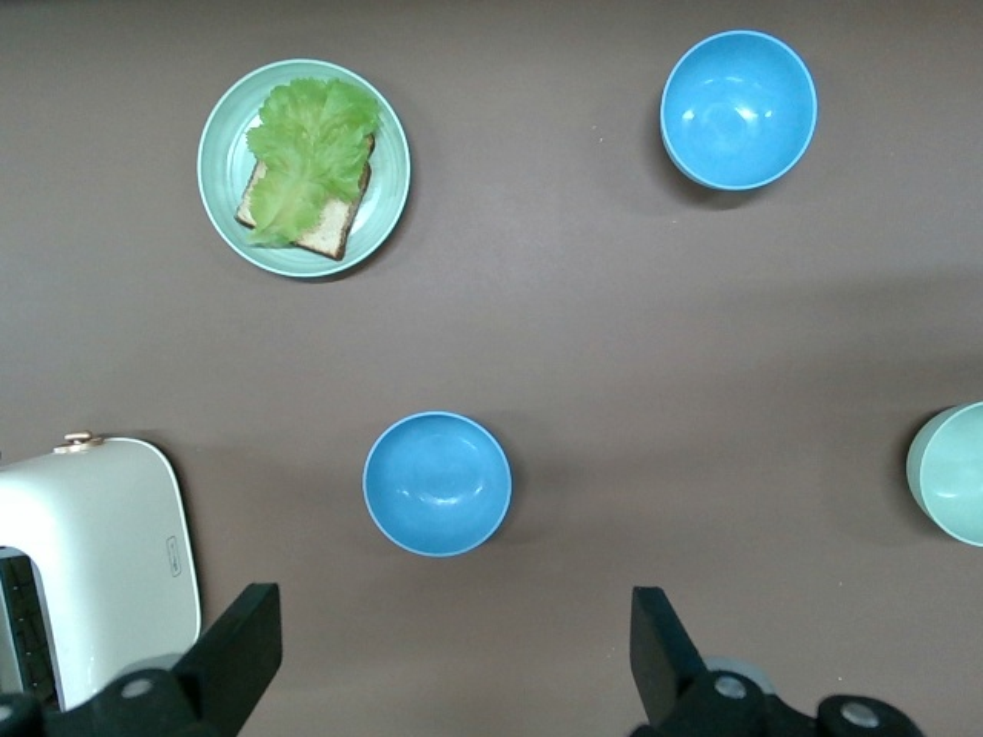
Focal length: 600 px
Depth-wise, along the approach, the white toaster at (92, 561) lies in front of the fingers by 28.4 cm.
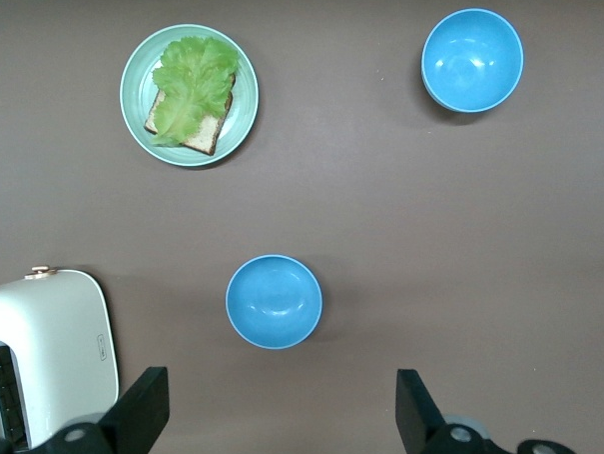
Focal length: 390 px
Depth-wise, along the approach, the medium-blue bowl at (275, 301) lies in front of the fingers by 40.9 cm.
